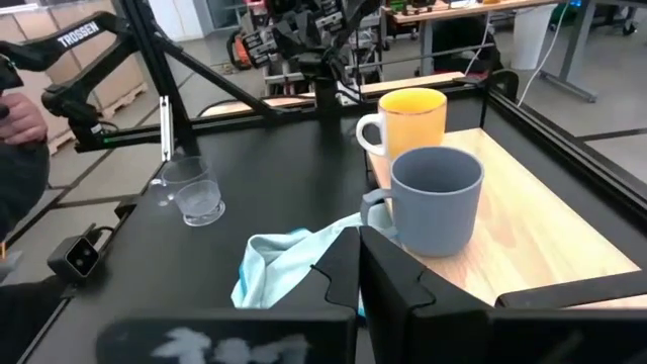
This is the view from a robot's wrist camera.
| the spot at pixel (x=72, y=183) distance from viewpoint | 235.2 cm. |
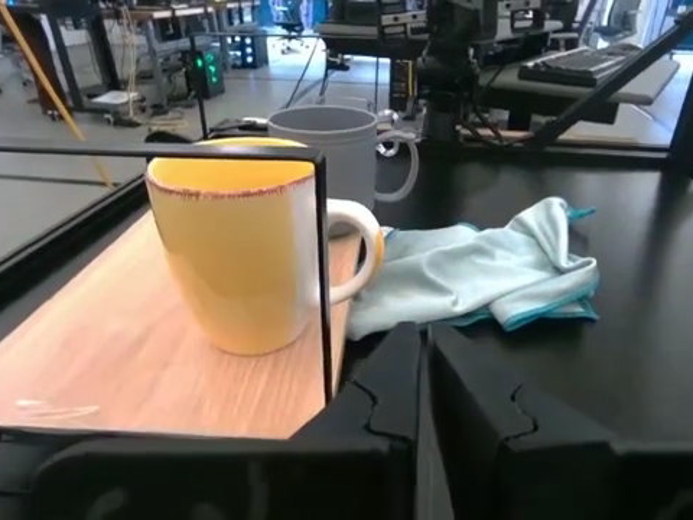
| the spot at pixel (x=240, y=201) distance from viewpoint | 20.6 cm. |
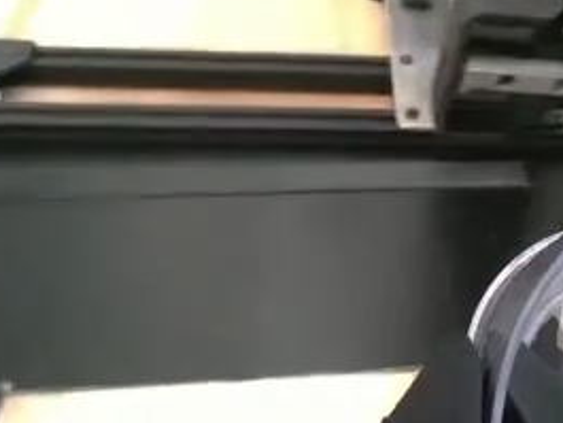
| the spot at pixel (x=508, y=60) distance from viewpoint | 22.4 cm. |
